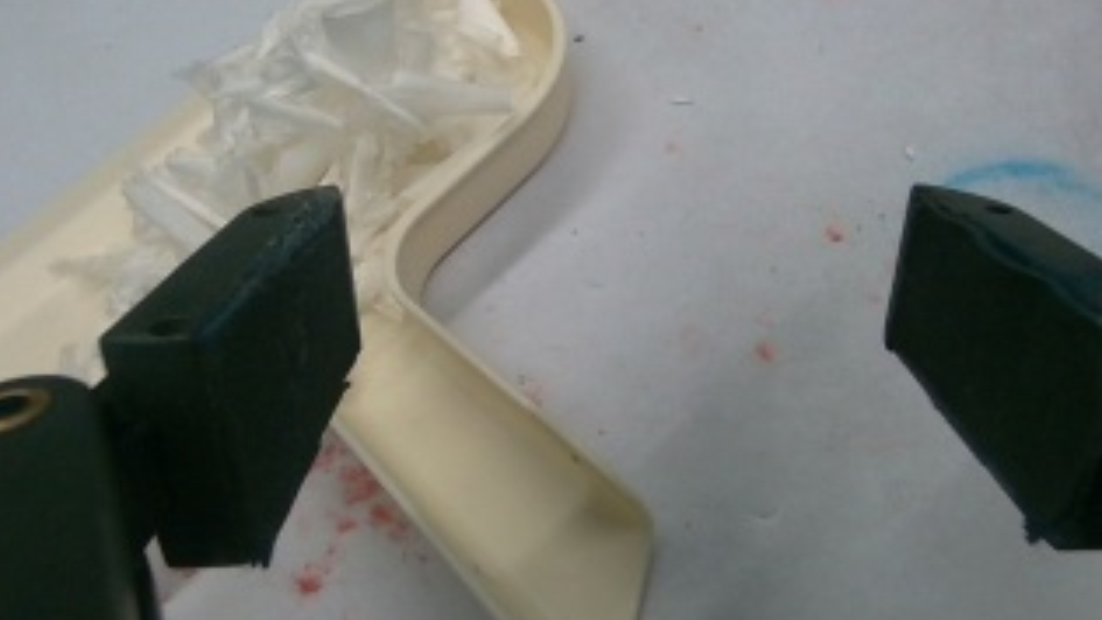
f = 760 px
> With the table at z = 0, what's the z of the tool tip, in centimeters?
4.3
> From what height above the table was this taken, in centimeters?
13.4
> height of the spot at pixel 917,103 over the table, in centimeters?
0.0
